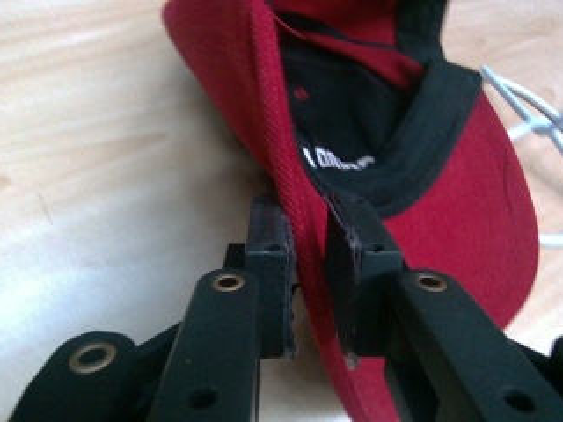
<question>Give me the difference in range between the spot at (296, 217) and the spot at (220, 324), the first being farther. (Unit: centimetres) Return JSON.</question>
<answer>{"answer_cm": 3.3}</answer>
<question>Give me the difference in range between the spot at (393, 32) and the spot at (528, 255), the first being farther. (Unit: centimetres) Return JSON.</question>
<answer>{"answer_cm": 3.1}</answer>
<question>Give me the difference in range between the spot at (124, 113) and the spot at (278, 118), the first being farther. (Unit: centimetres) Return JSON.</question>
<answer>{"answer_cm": 9.5}</answer>
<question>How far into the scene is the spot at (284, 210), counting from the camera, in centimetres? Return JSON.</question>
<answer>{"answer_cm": 9.6}</answer>
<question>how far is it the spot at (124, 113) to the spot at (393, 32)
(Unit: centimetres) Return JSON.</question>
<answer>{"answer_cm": 16.7}</answer>
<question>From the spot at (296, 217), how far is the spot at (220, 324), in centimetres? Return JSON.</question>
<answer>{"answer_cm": 4.0}</answer>
